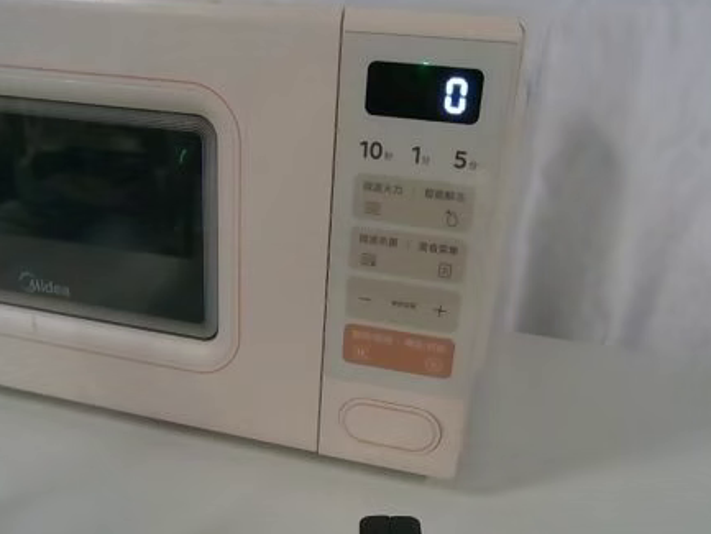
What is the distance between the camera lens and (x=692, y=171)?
2.006ft

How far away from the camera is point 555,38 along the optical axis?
0.606 metres

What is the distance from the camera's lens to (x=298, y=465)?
1.269 feet

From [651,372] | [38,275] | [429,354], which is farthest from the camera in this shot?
[651,372]

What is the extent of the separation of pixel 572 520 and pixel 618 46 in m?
0.434

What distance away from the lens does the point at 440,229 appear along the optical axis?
1.050 feet

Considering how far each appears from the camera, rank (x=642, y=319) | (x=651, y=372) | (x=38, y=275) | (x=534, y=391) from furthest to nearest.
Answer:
(x=642, y=319) → (x=651, y=372) → (x=534, y=391) → (x=38, y=275)

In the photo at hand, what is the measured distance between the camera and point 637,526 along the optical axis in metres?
0.357

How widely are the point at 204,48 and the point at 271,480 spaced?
0.780ft

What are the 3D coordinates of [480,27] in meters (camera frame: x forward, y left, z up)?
(0.294, -0.056, 0.106)

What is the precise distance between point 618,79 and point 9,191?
515mm

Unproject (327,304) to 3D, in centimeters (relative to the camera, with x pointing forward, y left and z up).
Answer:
(34.7, 1.5, -2.1)

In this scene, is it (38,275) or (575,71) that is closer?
(38,275)

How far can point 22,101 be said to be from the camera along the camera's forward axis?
1.168ft

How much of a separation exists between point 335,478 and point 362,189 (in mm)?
173

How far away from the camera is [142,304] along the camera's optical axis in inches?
15.14

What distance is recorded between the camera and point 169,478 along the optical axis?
367mm

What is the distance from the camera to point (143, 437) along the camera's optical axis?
0.402 metres

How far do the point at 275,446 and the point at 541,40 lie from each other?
0.442m

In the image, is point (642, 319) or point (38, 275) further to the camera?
point (642, 319)

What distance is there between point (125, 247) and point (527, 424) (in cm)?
29.3

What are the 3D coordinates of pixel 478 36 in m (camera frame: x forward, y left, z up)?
(0.292, -0.055, 0.101)

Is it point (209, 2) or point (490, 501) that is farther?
point (490, 501)
